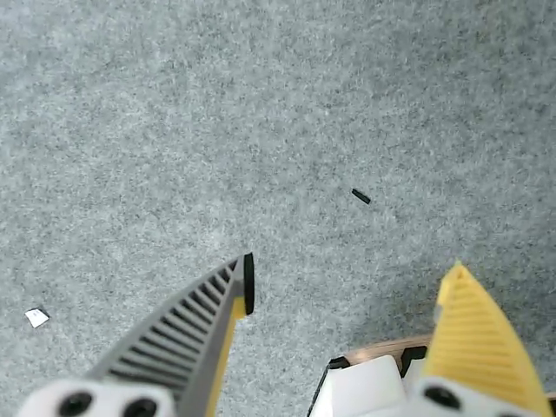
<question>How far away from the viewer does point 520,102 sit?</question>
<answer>8.6 inches.</answer>
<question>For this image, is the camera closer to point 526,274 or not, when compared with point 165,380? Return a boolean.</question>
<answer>False</answer>
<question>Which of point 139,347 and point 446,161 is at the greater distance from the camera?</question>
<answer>Point 446,161.</answer>
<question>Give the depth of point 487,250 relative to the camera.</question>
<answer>9.3 inches.</answer>
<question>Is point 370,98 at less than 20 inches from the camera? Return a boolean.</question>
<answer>True</answer>
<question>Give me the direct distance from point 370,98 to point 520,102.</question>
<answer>3.2 inches.</answer>
